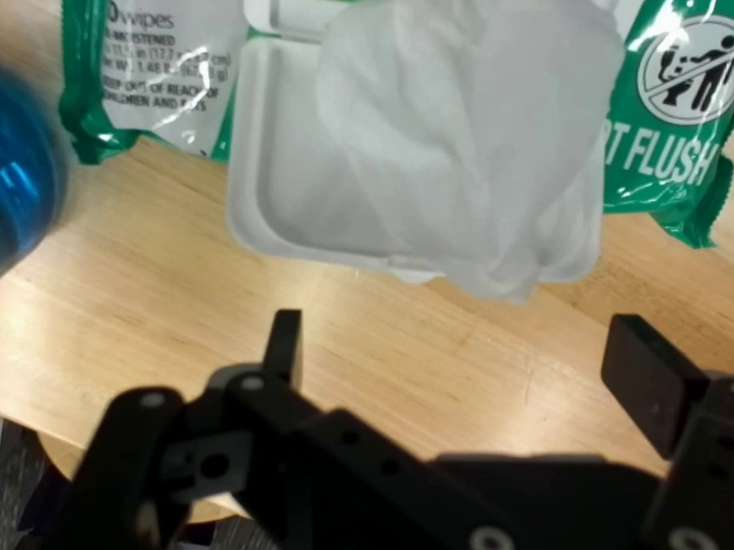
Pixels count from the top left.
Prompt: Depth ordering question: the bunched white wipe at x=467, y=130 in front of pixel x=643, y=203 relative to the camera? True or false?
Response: true

